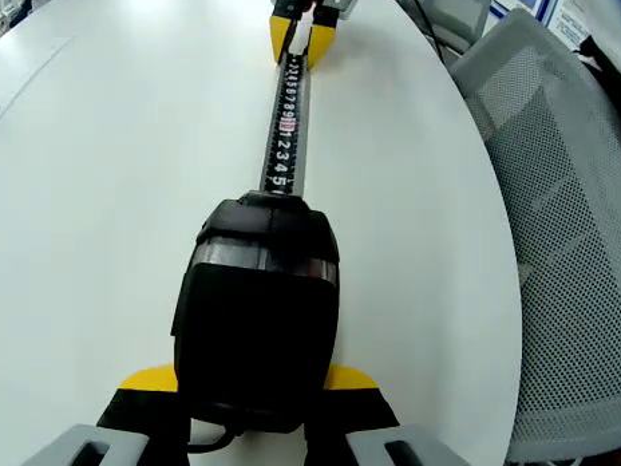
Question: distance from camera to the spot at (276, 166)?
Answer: About 18.4cm.

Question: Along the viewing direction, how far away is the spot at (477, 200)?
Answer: About 22.2cm.

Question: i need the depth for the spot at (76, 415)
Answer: About 10.2cm.

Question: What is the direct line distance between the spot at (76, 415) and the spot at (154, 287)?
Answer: About 10.6cm.

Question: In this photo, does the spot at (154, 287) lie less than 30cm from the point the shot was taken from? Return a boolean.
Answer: True

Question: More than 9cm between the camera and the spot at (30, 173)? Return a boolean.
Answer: True

